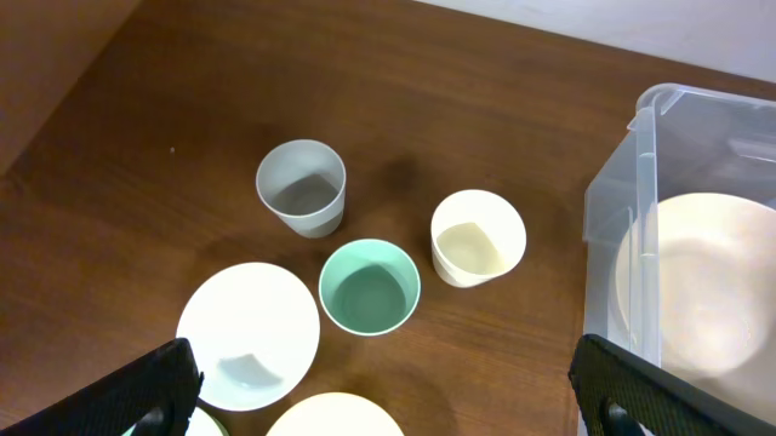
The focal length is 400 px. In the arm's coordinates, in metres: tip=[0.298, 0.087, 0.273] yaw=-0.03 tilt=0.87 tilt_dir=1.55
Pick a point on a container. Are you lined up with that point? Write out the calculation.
Container: at (696, 147)
Where the gripper would land, going straight down: (388, 384)
Error right in the picture ≈ 0.280 m
Error up in the picture ≈ 0.200 m
Picture right, in the arm's axes = (cos(yaw), sin(yaw)) = (cos(-0.03), sin(-0.03)) = (1.000, -0.030)
Picture up, in the arm's axes = (-sin(yaw), cos(yaw)) = (0.030, 1.000)
Move = error right * picture right + error up * picture up = 0.280 * (1.000, -0.030) + 0.200 * (0.030, 1.000) = (0.286, 0.192) m
Goal = tip + move = (0.298, 0.087) + (0.286, 0.192) = (0.584, 0.279) m
Distance to move = sqrt(0.286^2 + 0.192^2) = 0.344 m
Lined up (within 0.02 m)? 0.344 >= 0.02, so no
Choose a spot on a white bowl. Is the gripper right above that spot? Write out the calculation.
White bowl: at (249, 325)
Where the gripper would land, going straight down: (388, 384)
Error right in the picture ≈ -0.135 m
Error up in the picture ≈ 0.050 m
Picture right, in the arm's axes = (cos(yaw), sin(yaw)) = (cos(-0.03), sin(-0.03)) = (1.000, -0.030)
Picture up, in the arm's axes = (-sin(yaw), cos(yaw)) = (0.030, 1.000)
Move = error right * picture right + error up * picture up = -0.135 * (1.000, -0.030) + 0.050 * (0.030, 1.000) = (-0.134, 0.054) m
Goal = tip + move = (0.298, 0.087) + (-0.134, 0.054) = (0.164, 0.141) m
Distance to move = sqrt((-0.134)^2 + 0.054^2) = 0.144 m
Lined up (within 0.02 m)? 0.144 >= 0.02, so no
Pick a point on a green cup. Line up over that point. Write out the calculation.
Green cup: at (370, 277)
Where the gripper would land, going straight down: (388, 384)
Error right in the picture ≈ -0.019 m
Error up in the picture ≈ 0.095 m
Picture right, in the arm's axes = (cos(yaw), sin(yaw)) = (cos(-0.03), sin(-0.03)) = (1.000, -0.030)
Picture up, in the arm's axes = (-sin(yaw), cos(yaw)) = (0.030, 1.000)
Move = error right * picture right + error up * picture up = -0.019 * (1.000, -0.030) + 0.095 * (0.030, 1.000) = (-0.016, 0.096) m
Goal = tip + move = (0.298, 0.087) + (-0.016, 0.096) = (0.282, 0.183) m
Distance to move = sqrt((-0.016)^2 + 0.096^2) = 0.097 m
Lined up before the move (within 0.02 m)? 0.097 >= 0.02, so no
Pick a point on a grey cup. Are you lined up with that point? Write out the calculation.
Grey cup: at (300, 176)
Where the gripper would land, going straight down: (388, 384)
Error right in the picture ≈ -0.091 m
Error up in the picture ≈ 0.191 m
Picture right, in the arm's axes = (cos(yaw), sin(yaw)) = (cos(-0.03), sin(-0.03)) = (1.000, -0.030)
Picture up, in the arm's axes = (-sin(yaw), cos(yaw)) = (0.030, 1.000)
Move = error right * picture right + error up * picture up = -0.091 * (1.000, -0.030) + 0.191 * (0.030, 1.000) = (-0.085, 0.194) m
Goal = tip + move = (0.298, 0.087) + (-0.085, 0.194) = (0.213, 0.281) m
Distance to move = sqrt((-0.085)^2 + 0.194^2) = 0.212 m
Lined up (within 0.02 m)? 0.212 >= 0.02, so no
